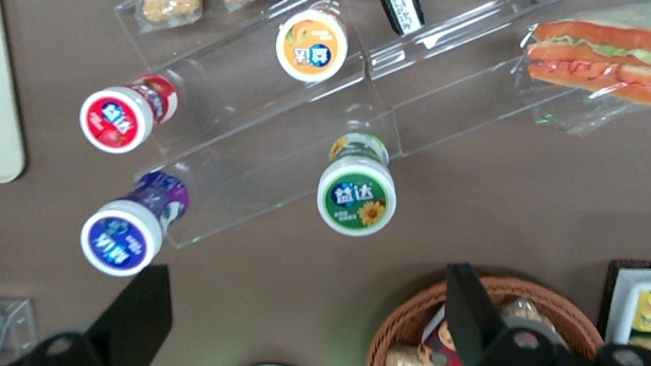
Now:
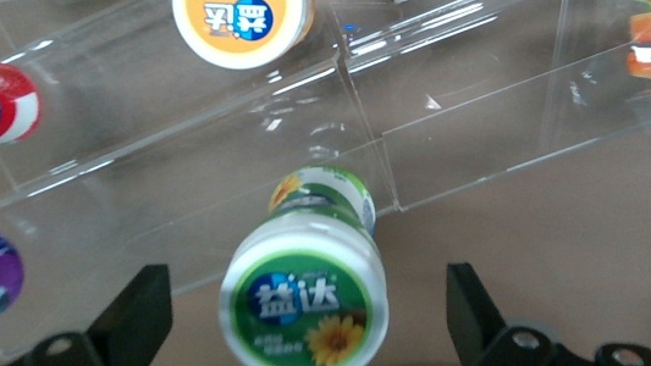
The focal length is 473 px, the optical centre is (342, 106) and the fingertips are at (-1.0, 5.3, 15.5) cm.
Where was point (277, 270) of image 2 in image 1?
[344, 181]
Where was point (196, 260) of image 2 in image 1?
[286, 187]
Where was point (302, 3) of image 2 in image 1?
[345, 43]
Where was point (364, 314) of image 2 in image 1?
[384, 200]
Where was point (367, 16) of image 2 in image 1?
[379, 30]
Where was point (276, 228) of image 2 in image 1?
[342, 163]
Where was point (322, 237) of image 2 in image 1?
[364, 166]
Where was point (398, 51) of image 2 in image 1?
[400, 66]
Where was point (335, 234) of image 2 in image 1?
[370, 164]
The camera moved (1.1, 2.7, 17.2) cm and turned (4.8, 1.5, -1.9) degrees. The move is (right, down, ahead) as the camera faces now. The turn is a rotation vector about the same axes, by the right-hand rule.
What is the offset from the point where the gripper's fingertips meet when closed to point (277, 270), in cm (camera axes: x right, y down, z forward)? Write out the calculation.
Same point in image 1: (344, 181)
Lens distortion: small
Without the rotation = (344, 181) rotated by (-4.8, -1.5, 1.9) degrees = (328, 222)
Parallax in x = 328 - 277 = 51 px
Pixels from centre = 328 - 342 = -14 px
Depth = (focal length · move right - pixels from centre · move ahead) / parallax = (473 · 1.1 - (-14) · 17.2) / 51 = (520.3 - (-240.8)) / 51 = 761.1 / 51 = 14.9 cm
Right of the camera = (x - centre x) · depth / focal length = (277 - 342) · 14.9 / 473 = -2.0 cm
Down from the camera = (y - centre y) · depth / focal length = (270 - 106) · 14.9 / 473 = 5.2 cm
From the fingertips = (right, down, depth) - fingertips = (-2.0, 5.2, 14.9) - (-1.0, 5.3, 15.5) = (-1.0, -0.1, -0.6) cm
Between the fingers? yes
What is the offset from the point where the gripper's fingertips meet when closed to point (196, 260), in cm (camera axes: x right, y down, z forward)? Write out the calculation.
Same point in image 1: (286, 187)
Lens distortion: small
Without the rotation = (286, 187) rotated by (-4.8, -1.5, 1.9) degrees = (269, 227)
Parallax in x = 269 - 196 = 73 px
Pixels from centre = 269 - 342 = -73 px
Depth = (focal length · move right - pixels from centre · move ahead) / parallax = (473 · 1.1 - (-73) · 17.2) / 73 = (520.3 - (-1255.6)) / 73 = 1775.9 / 73 = 24.3 cm
Right of the camera = (x - centre x) · depth / focal length = (196 - 342) · 24.3 / 473 = -7.5 cm
Down from the camera = (y - centre y) · depth / focal length = (260 - 106) · 24.3 / 473 = 7.9 cm
From the fingertips = (right, down, depth) - fingertips = (-7.5, 7.9, 24.3) - (-1.0, 5.3, 15.5) = (-6.5, 2.6, 8.8) cm
Between the fingers? no
